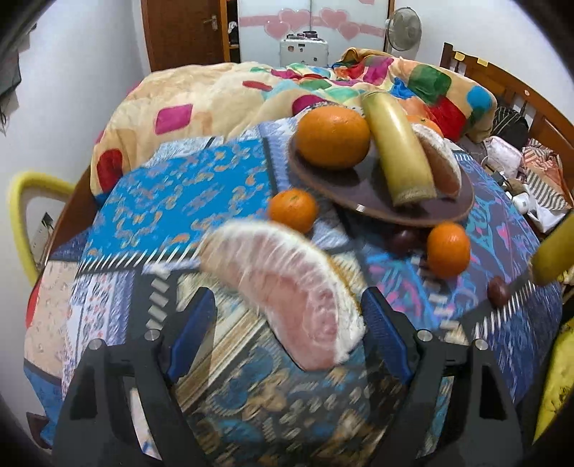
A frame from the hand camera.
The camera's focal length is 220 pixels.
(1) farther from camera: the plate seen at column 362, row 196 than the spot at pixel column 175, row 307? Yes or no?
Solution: Yes.
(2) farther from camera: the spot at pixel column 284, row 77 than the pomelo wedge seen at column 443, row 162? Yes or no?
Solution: Yes.
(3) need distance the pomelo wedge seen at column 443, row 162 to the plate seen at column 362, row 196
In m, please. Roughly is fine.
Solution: 0.08 meters.
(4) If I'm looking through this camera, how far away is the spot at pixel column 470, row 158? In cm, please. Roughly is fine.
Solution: 24 centimeters.
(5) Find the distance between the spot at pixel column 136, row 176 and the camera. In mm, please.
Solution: 216 millimeters.
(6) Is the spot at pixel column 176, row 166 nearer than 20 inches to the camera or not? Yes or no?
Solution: Yes.
